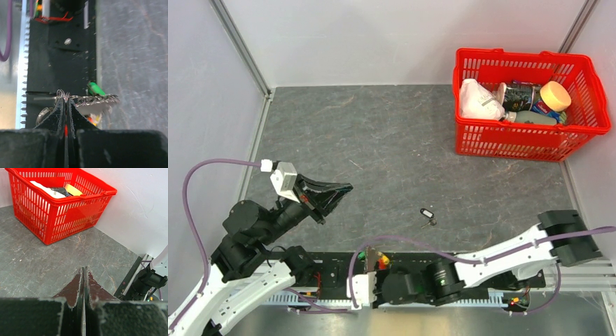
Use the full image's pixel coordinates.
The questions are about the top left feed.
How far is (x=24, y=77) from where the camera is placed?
246mm

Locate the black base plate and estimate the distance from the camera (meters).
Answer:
[60, 63], 0.274 meters

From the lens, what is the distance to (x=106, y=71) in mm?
316

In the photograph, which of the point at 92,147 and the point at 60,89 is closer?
the point at 92,147

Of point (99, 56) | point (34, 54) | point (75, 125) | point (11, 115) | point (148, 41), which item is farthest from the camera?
point (148, 41)

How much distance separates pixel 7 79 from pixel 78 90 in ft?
0.415

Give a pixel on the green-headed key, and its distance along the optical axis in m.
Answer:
(95,89), 0.291 m

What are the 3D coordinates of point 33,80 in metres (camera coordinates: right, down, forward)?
(-0.086, -0.006, 0.250)

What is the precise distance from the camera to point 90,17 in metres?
0.319

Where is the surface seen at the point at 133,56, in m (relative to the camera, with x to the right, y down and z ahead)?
(0.109, -0.060, 0.347)

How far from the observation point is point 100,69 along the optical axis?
310 mm

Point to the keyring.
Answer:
[63, 93]

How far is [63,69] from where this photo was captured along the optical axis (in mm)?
275

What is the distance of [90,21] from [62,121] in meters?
0.276

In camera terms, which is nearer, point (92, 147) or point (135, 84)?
point (92, 147)

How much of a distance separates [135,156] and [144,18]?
15.99 inches

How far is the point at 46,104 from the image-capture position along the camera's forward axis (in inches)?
10.01

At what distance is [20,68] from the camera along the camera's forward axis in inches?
9.65

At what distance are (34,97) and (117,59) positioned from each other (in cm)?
19.0

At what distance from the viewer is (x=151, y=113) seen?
13.69 inches
